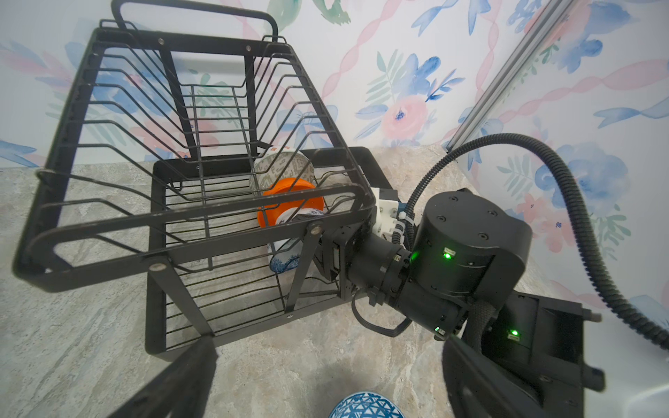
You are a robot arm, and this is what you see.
<question>Checking: how far is the point at (429,382) from my camera right now, in mm? Format: JSON</question>
<answer>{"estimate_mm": 354}</answer>
<question>Compute the depth of the point at (107,16) in camera coordinates. Measure in mm. Format: JSON</question>
<answer>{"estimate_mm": 316}</answer>
<question>Which object, the point at (202,376) or the point at (409,95), has more distance to the camera? Format: JSON</question>
<answer>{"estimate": "point at (409,95)"}</answer>
<question>Is the point at (467,226) in front of the point at (120,101), as seen from the camera? Format: JSON</question>
<answer>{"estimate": true}</answer>
<question>depth from camera for the point at (332,330)
Measure in mm. Format: JSON</question>
<answer>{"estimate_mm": 364}</answer>
